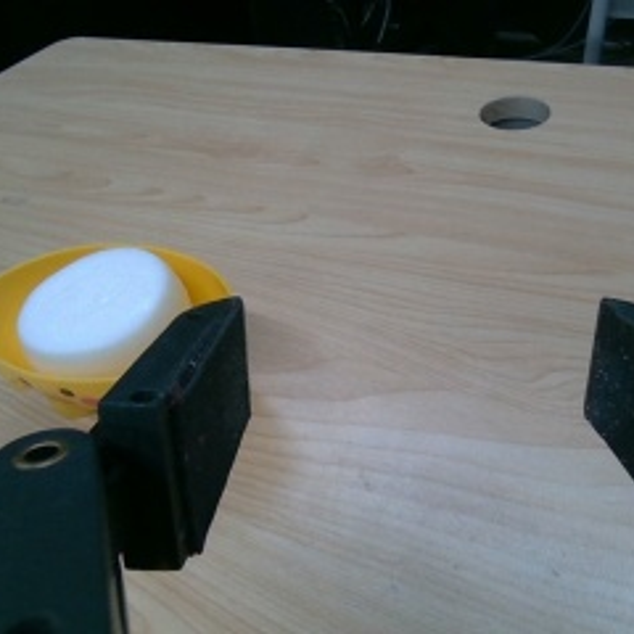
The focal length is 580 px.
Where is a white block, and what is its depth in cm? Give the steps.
Position in the image: (101, 307)
Edge pixels: (40, 369), (154, 255)
Apparent span = √((154 − 40)² + (369 − 255)²) = 161 px
True span ≈ 6.2 cm
Depth = focal length × true span ÷ apparent span = 580 × 6.2 ÷ 161 = 22.3 cm
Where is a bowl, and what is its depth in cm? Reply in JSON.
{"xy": [1, 320], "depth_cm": 25.0}
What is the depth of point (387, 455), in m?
0.235
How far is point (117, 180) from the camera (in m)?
0.415
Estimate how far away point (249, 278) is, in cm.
32.2
